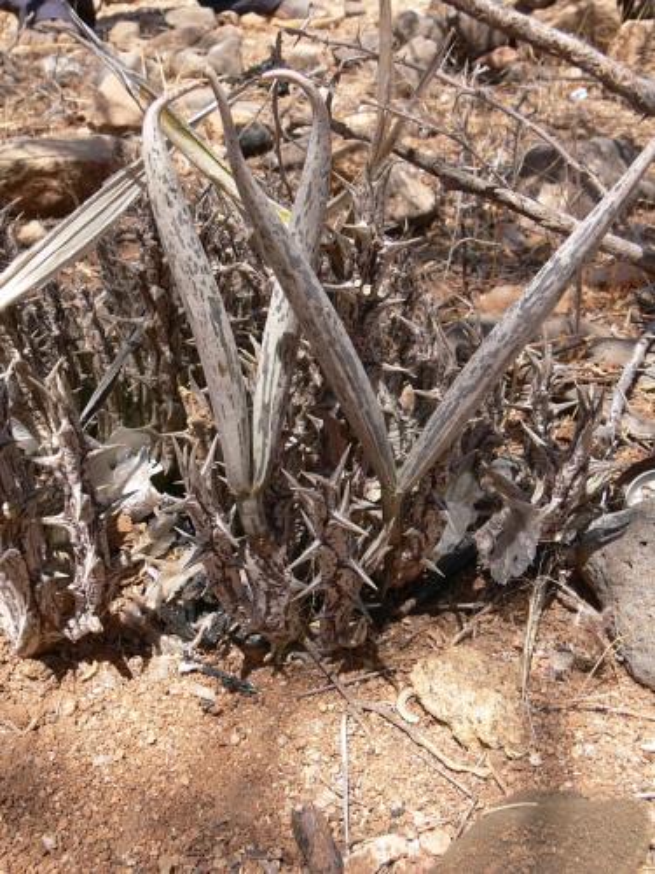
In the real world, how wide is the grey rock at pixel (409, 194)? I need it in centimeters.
Around 2.9cm, I'd say.
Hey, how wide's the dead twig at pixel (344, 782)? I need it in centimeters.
0.2cm
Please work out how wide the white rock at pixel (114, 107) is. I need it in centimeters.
Something like 3.7cm.
